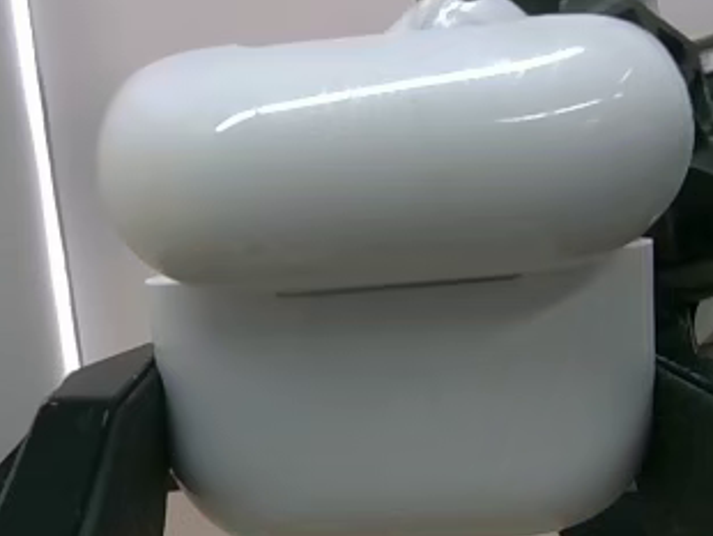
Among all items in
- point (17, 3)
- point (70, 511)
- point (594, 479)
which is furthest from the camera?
point (17, 3)

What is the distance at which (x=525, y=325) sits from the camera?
8.8 cm

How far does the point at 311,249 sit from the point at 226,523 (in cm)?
3.4

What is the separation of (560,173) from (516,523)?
0.123ft

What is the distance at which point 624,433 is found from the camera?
0.298 ft

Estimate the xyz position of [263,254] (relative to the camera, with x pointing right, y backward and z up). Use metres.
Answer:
(-0.008, -0.078, 0.001)

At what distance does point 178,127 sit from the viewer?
3.01 inches

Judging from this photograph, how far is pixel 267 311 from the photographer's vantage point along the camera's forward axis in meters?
0.088

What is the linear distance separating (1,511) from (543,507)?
5.2 cm

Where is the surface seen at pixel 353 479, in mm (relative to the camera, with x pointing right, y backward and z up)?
(0, -91, -21)

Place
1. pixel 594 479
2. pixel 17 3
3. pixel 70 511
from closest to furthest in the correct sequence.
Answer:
pixel 70 511, pixel 594 479, pixel 17 3

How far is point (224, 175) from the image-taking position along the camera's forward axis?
75mm

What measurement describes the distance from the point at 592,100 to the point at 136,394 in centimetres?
4.9

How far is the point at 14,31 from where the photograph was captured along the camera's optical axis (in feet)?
3.715

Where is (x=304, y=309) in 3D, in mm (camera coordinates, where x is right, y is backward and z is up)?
(-5, -88, -4)

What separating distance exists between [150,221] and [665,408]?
2.14 inches

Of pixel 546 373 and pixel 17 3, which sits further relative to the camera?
pixel 17 3

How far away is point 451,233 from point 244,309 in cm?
2.3

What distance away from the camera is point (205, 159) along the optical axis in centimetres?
7.5

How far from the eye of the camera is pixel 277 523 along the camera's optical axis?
0.091 metres

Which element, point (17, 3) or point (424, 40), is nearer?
point (424, 40)

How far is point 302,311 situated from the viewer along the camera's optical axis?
88 mm
